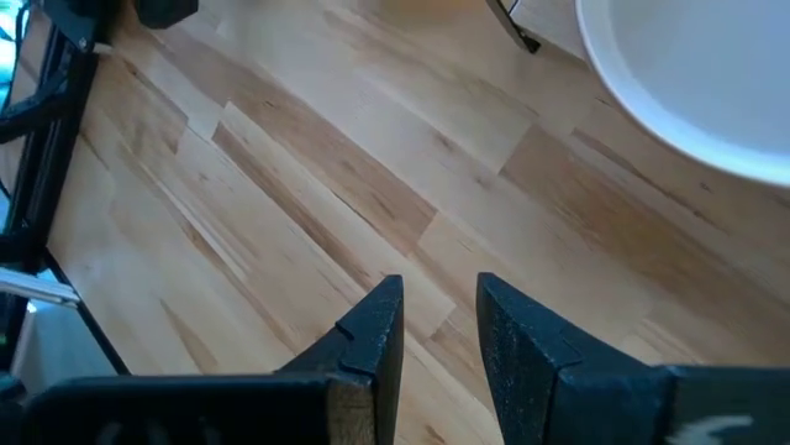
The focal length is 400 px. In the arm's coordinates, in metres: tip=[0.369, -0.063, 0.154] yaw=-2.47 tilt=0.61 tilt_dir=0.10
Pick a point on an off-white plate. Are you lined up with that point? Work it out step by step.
Off-white plate: pixel (689, 56)
Where the gripper would land, going straight down: (553, 243)
Error right in the picture ≈ 0.063 m
Error up in the picture ≈ 0.088 m
Picture right, in the arm's axes = (cos(yaw), sin(yaw)) = (cos(-2.47), sin(-2.47)) = (-0.783, -0.622)
Picture up, in the arm's axes = (-sin(yaw), cos(yaw)) = (0.622, -0.783)
Move = error right · picture right + error up · picture up = 0.063 · (-0.783, -0.622) + 0.088 · (0.622, -0.783) = (0.005, -0.108) m
Target = tip + move = (0.369, -0.063) + (0.005, -0.108) = (0.374, -0.171) m
Distance to move = √(0.005² + (-0.108)²) = 0.108 m
Lined up (within 0.02 m)? 0.108 ≥ 0.02, so no
